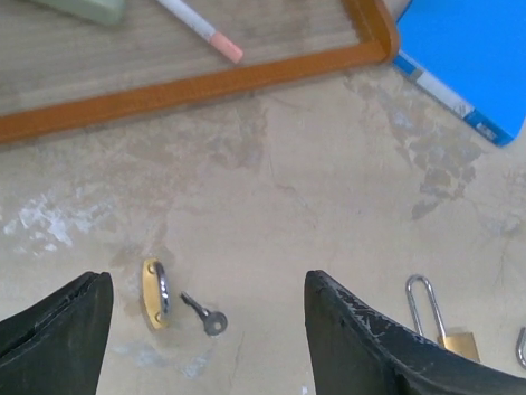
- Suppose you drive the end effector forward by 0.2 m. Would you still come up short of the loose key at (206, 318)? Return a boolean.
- False
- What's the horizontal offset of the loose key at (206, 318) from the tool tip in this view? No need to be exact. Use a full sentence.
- The side offset from the fingertips to the loose key at (206, 318) works out to 0.01 m left.
